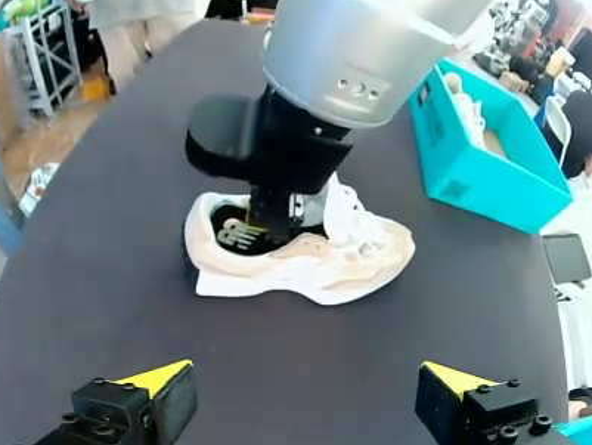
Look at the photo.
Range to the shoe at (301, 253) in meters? roughly 0.311 m
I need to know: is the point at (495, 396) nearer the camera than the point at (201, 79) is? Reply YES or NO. YES
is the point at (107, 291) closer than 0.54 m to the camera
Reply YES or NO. YES
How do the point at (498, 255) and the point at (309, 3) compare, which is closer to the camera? the point at (309, 3)
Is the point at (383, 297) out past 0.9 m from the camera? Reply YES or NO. NO
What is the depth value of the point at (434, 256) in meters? roughly 0.454 m
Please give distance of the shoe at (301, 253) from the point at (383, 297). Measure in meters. roughly 0.157 m
